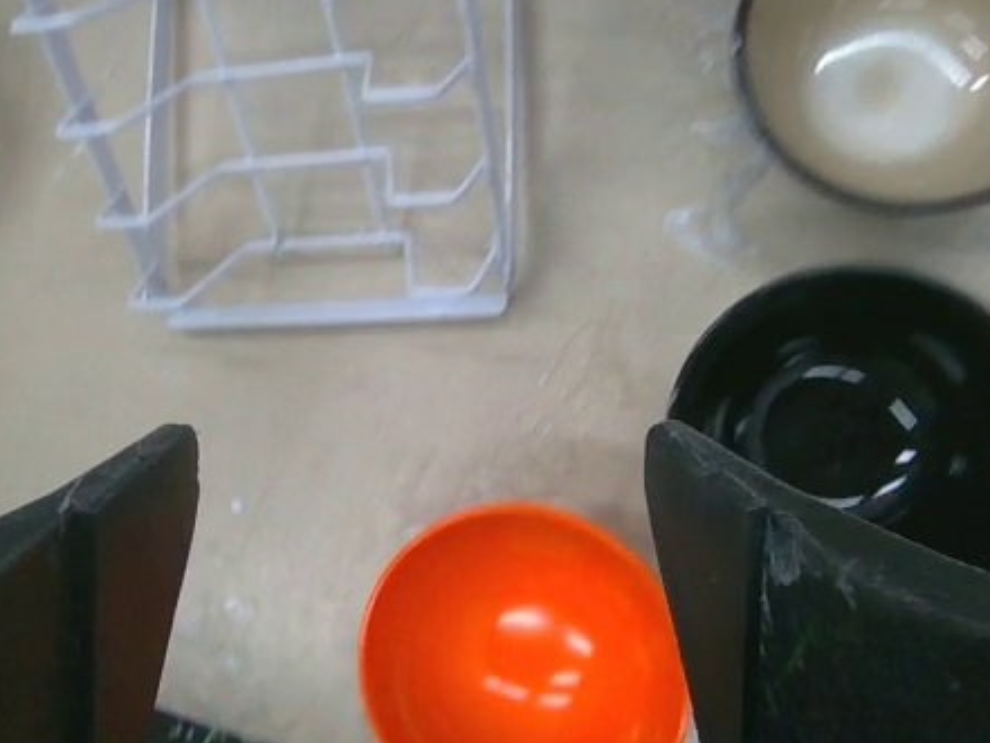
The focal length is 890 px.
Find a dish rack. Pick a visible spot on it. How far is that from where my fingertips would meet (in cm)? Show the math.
Where the fingertips would meet: at (419, 440), depth ≈ 15.0 cm
Dish rack: at (272, 268), depth ≈ 38.8 cm
Ahead = object depth − fingertip depth = 38.8 − 15.0 = 23.8 cm
Right of the fingertips ≈ -6.6 cm
Down from the fingertips ≈ -5.0 cm
Straight-line distance = √(ahead² + right² + down²) = √(23.8² + (-6.6)² + (-5.0)²) = 25.2 cm
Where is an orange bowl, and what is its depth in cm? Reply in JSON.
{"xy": [524, 681], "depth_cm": 32.8}
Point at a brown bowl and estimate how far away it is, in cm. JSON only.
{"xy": [928, 21], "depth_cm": 30.5}
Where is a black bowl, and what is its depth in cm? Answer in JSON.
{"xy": [867, 384], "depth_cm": 30.2}
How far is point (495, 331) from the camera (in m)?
0.361
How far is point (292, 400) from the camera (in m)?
0.382
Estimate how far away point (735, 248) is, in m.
0.338
